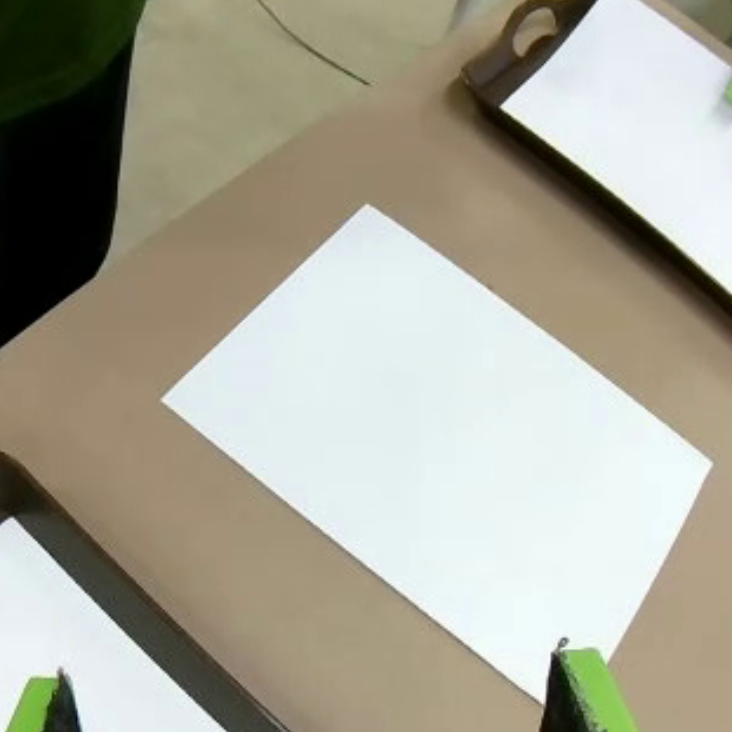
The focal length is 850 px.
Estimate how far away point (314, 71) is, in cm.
191.8
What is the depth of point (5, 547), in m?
0.43
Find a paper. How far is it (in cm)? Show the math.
Location: (434, 431)
Opposite edges: (266, 299), (643, 596)
Span in pixels = √((643 - 266)² + (596 - 299)²) = 480 px
Physical span ≈ 29.6 cm
Depth = focal length · physical span / span in pixels = 850 · 29.6 / 480 = 52.4 cm
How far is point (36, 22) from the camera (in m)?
0.55
